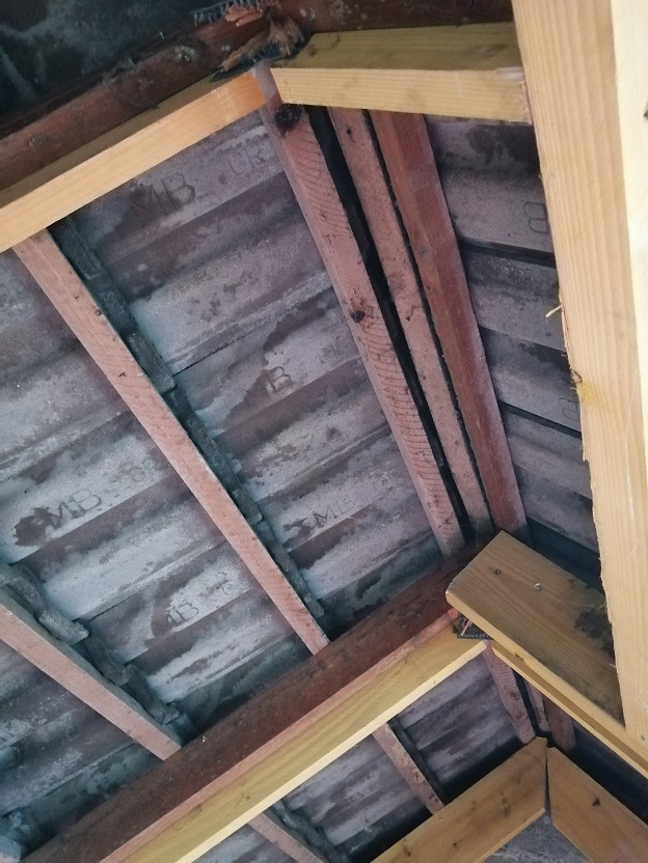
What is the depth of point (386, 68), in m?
0.525
